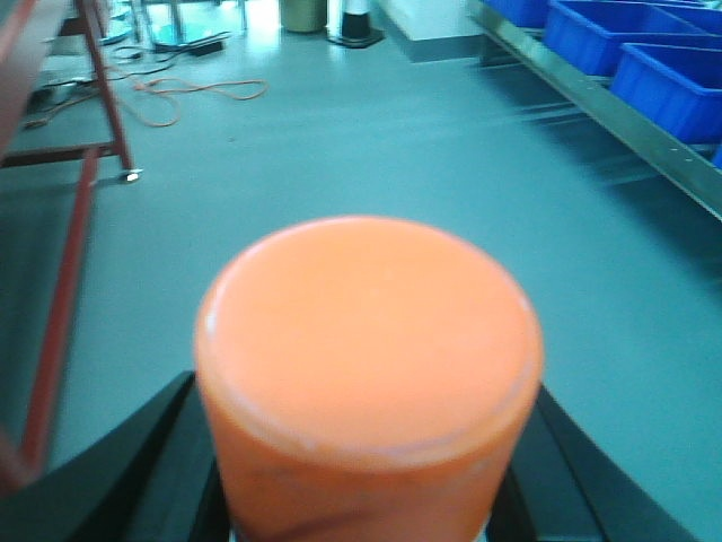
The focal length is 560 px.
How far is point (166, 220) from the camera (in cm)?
176.7
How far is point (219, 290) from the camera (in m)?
0.088
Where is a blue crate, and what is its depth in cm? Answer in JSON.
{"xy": [670, 84], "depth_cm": 156.7}
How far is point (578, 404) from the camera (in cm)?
133.5
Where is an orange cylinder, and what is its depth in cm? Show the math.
Position in the image: (369, 349)
Edge pixels: (197, 379), (538, 379)
Apparent span = 538 - 197 = 341 px
Physical span ≈ 4.8 cm
Distance = focal length * physical span / apparent span = 560 * 4.8 / 341 = 7.9 cm
